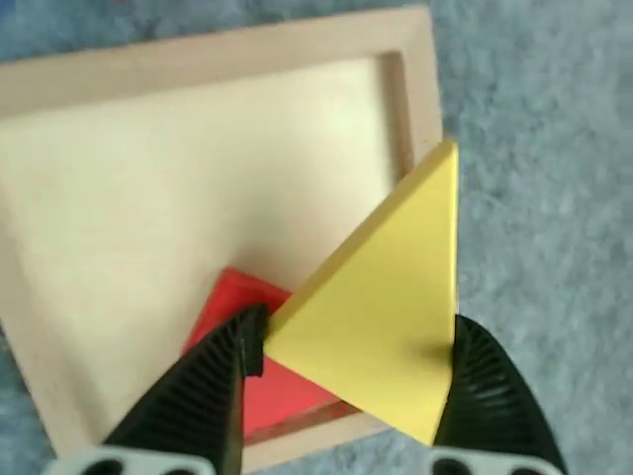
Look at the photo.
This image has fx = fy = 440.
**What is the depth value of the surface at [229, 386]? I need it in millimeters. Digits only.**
91

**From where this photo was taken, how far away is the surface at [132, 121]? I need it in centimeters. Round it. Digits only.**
11

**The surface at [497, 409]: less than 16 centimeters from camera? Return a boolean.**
True

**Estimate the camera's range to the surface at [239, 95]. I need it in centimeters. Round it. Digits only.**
11

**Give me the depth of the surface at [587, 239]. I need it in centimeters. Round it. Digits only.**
16

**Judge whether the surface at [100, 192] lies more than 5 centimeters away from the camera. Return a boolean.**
True

